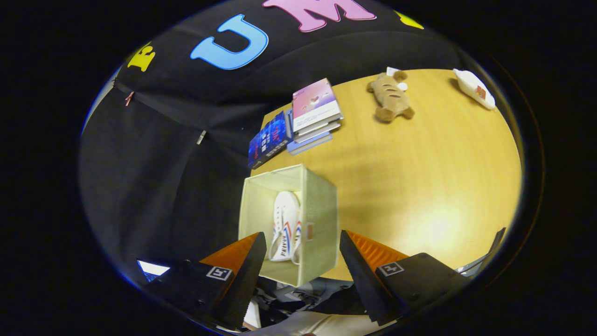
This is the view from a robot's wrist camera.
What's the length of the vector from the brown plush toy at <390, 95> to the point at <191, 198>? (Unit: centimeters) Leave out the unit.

111.3

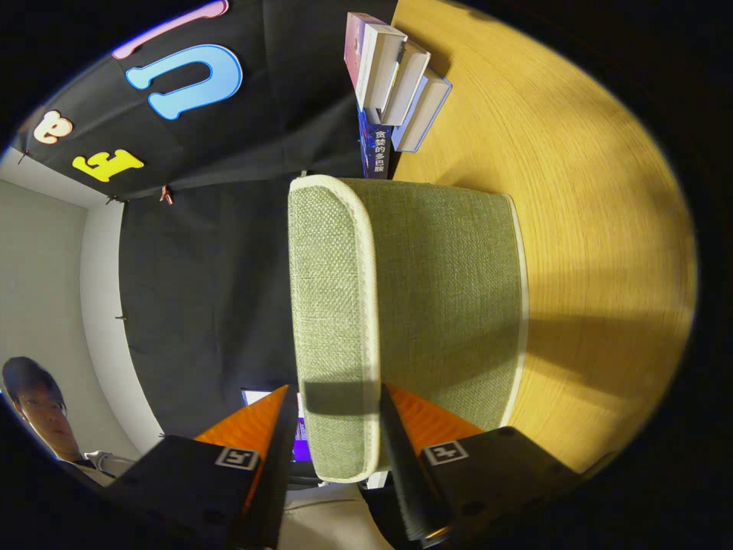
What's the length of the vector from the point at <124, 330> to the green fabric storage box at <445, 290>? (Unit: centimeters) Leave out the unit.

161.0

